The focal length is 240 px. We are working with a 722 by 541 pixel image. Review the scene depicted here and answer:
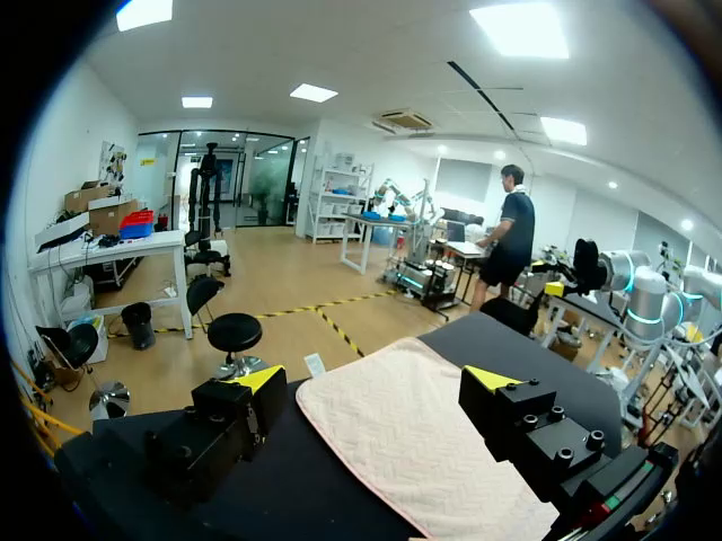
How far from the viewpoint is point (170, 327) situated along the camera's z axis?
52.16 inches

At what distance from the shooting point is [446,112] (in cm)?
240.8

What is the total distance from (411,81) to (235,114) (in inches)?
128.85

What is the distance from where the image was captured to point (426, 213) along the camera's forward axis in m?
2.986

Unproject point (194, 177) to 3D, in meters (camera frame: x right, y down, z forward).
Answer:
(-1.860, -1.074, 1.860)

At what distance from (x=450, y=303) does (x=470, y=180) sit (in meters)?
2.871

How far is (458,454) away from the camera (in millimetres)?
283

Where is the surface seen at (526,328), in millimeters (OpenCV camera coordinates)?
(1254, 402, 1600)

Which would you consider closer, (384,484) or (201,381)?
(384,484)

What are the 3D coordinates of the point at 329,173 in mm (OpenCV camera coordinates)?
(-678, -1786, 3725)

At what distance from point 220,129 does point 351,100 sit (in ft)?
9.171

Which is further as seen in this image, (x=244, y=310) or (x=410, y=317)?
(x=410, y=317)

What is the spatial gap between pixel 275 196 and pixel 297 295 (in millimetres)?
3226

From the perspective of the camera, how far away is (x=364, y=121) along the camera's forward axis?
11.036 feet

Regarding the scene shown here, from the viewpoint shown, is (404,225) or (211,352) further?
(404,225)

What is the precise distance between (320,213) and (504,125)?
3175 mm

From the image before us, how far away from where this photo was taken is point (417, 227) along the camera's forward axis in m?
2.847

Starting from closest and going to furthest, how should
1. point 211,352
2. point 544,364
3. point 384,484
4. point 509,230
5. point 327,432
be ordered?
point 384,484 < point 327,432 < point 544,364 < point 211,352 < point 509,230

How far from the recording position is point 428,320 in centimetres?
226.1

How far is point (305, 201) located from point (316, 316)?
2752 millimetres

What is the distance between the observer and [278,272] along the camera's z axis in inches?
105.62

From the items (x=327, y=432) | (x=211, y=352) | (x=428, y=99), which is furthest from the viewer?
(x=428, y=99)

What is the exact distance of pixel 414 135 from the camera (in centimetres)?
365.5
